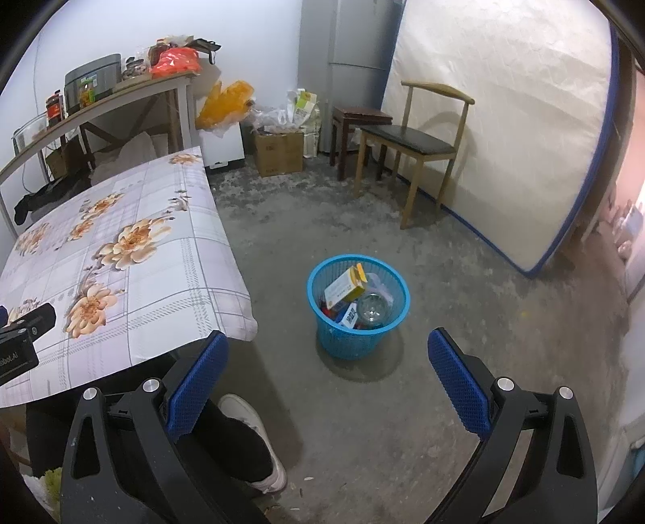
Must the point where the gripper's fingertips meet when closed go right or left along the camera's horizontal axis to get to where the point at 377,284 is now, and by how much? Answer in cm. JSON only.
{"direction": "right", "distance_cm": 12.2}

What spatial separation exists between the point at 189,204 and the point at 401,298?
52.6 centimetres

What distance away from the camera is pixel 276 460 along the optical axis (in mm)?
420

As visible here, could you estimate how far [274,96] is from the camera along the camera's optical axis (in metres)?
1.822

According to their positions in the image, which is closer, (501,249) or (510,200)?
(510,200)

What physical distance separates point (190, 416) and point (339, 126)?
1.588 metres

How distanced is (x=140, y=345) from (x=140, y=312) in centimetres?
4.1

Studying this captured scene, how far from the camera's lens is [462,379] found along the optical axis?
73 millimetres

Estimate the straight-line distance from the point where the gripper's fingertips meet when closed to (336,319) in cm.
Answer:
51.9

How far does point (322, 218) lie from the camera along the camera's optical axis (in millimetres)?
1207

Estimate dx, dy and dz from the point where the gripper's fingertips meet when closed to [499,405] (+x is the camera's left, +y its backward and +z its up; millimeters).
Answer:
(-53, 74, -8)

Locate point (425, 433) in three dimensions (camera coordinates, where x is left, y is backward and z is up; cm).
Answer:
(-26.7, -53.3, -46.5)

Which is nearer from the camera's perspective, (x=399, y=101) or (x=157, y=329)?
(x=157, y=329)

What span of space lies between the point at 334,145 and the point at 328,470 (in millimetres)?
1775

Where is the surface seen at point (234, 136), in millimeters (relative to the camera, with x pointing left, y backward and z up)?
(663, -1476, 908)

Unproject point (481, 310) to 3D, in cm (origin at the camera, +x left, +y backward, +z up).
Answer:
(-61.4, -85.3, -18.1)

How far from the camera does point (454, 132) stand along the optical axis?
1141 millimetres

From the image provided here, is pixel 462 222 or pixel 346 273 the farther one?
pixel 462 222

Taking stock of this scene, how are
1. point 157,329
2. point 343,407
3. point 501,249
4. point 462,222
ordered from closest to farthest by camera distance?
point 157,329 < point 343,407 < point 501,249 < point 462,222

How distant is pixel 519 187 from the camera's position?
924 millimetres

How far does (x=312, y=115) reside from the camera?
1569 mm

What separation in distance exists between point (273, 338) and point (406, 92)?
1689 mm

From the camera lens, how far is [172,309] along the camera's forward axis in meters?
0.209

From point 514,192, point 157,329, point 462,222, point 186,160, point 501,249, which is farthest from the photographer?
point 462,222

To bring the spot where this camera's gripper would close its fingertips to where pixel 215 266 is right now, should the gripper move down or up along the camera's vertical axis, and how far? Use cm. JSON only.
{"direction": "up", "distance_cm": 3.5}

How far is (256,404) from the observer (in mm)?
572

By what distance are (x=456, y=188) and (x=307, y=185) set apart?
0.891 meters
